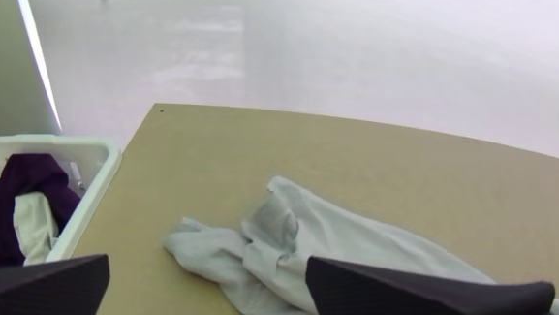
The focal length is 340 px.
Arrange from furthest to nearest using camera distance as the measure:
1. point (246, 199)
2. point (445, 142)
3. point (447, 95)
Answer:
point (447, 95)
point (445, 142)
point (246, 199)

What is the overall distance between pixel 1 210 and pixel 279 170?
46.9 centimetres

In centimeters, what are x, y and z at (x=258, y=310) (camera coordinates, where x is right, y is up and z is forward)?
(-1.6, -14.9, 30.4)

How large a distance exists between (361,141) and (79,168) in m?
0.473

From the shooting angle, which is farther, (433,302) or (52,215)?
(52,215)

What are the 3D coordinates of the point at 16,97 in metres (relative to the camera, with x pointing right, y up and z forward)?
(-0.754, 0.196, 0.749)

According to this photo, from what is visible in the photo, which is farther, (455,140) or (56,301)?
(455,140)

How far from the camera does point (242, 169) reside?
0.463 metres

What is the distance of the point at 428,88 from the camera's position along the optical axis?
0.654 metres

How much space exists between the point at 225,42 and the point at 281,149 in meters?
0.272

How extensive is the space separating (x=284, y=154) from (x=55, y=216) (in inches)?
14.68

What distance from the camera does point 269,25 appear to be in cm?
60.4

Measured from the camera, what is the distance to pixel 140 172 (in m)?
0.443

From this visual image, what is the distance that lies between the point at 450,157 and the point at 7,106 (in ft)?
3.814

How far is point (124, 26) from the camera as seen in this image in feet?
2.000

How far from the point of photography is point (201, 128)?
20.95 inches

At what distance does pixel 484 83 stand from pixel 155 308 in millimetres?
741

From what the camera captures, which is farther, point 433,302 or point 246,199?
point 246,199

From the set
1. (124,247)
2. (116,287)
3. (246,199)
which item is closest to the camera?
(116,287)

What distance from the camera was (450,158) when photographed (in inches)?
20.57

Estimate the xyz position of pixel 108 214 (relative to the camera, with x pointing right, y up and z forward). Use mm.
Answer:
(-214, -72, 377)

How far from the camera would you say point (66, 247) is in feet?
1.049

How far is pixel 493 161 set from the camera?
0.533 m
